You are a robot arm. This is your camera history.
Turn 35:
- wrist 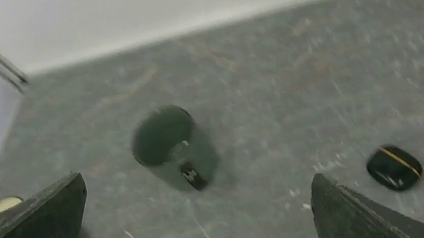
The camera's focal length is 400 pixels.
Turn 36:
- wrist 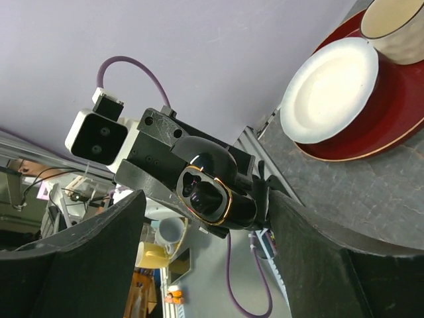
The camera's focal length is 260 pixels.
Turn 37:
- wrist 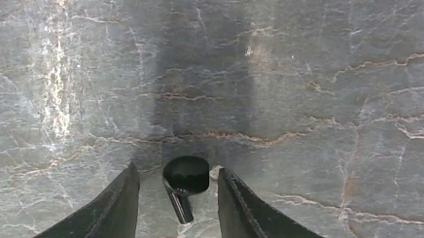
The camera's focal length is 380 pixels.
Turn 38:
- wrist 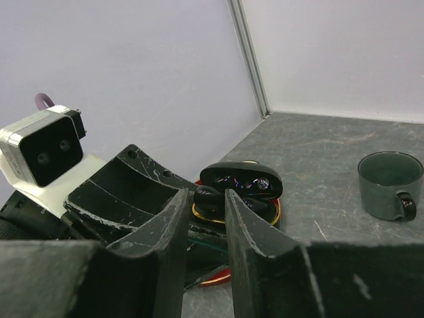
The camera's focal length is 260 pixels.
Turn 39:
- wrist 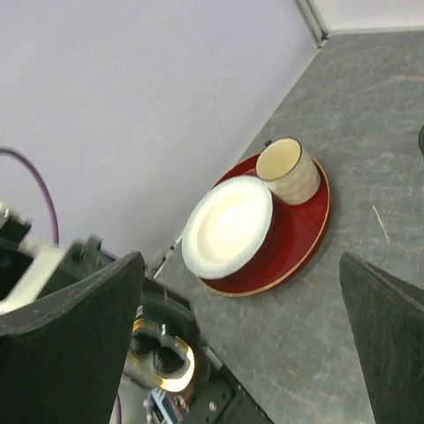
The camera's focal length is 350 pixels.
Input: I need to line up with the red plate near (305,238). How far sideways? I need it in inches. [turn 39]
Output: Right 4.0 in
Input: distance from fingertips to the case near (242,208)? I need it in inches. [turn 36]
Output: About 1.0 in
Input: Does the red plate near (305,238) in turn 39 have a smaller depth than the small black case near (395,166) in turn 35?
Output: No
